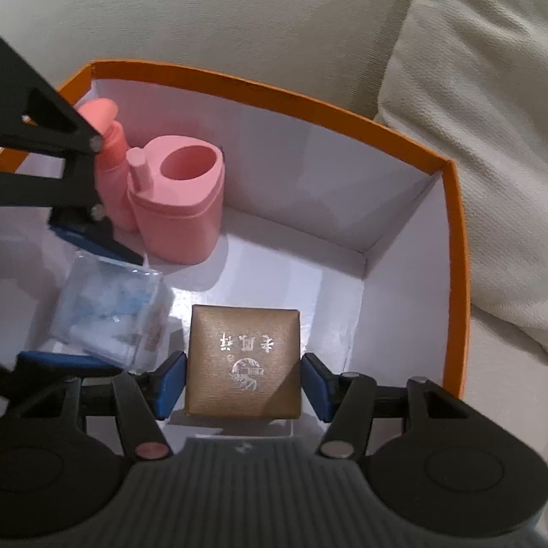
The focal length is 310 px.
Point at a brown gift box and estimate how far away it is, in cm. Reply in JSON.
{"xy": [245, 353], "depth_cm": 14.1}
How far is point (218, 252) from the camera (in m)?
0.22
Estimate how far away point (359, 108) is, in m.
0.25
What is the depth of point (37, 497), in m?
0.04
